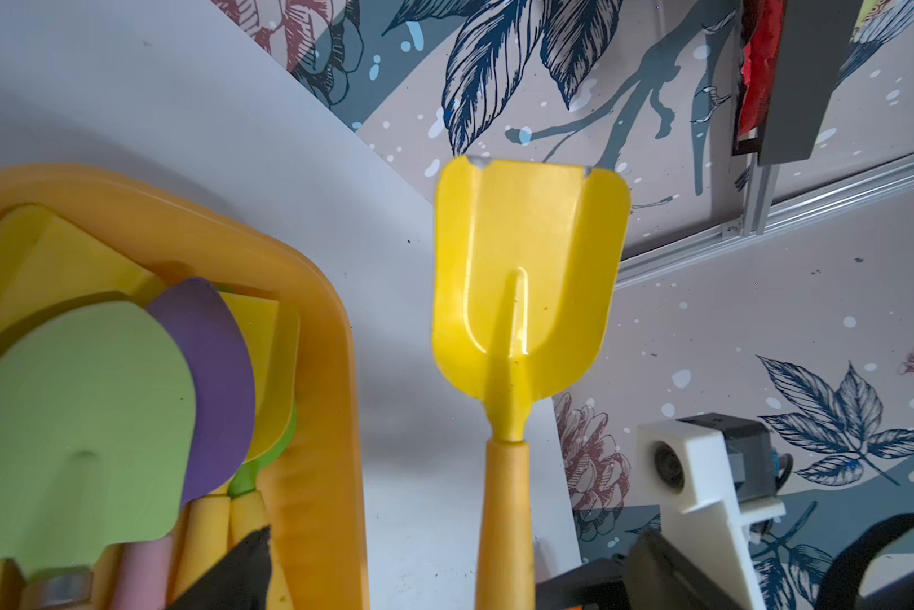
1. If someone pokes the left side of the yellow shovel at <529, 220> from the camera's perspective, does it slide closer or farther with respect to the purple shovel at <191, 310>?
Farther.
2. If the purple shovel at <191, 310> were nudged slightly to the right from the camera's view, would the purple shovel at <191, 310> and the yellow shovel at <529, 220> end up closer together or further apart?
Closer together.
